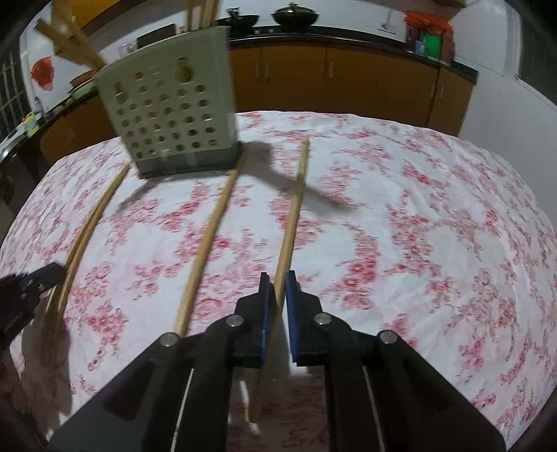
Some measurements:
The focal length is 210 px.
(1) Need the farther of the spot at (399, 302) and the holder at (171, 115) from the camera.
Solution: The holder at (171, 115)
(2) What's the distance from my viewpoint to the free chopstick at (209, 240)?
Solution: 6.1 in
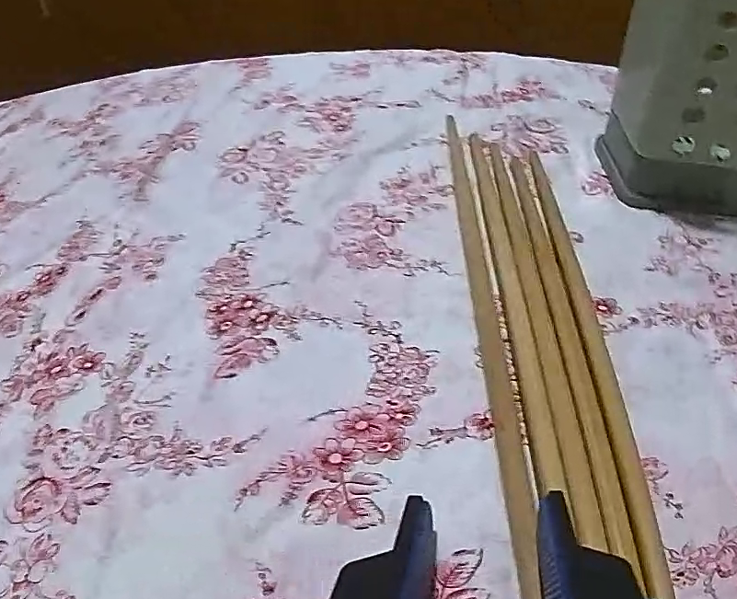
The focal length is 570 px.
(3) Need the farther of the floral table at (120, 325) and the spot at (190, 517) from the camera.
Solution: The floral table at (120, 325)
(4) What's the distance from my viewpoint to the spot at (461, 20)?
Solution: 49.2 in
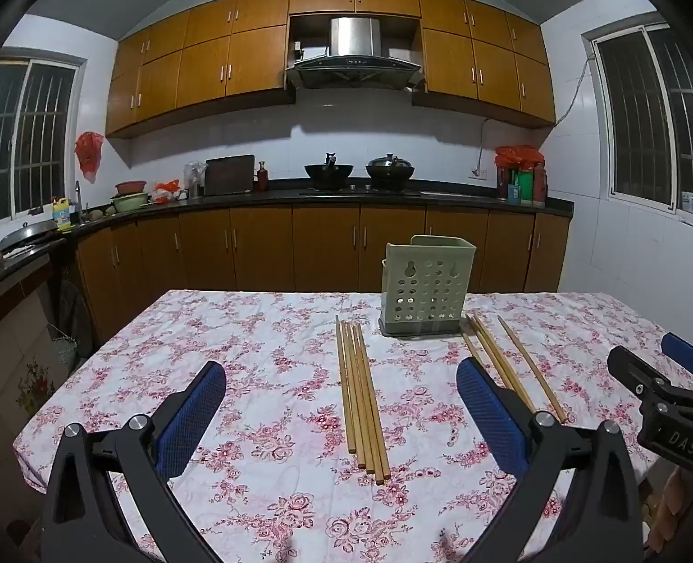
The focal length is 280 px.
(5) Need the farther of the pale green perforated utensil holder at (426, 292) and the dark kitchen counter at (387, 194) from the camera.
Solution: The dark kitchen counter
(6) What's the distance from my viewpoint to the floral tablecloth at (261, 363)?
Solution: 13.6 in
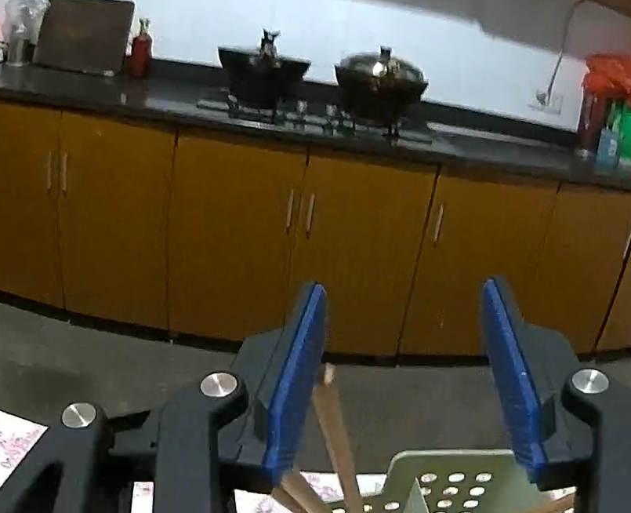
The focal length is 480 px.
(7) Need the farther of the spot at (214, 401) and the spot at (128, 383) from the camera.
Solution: The spot at (128, 383)
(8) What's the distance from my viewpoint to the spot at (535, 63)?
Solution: 69.4 in
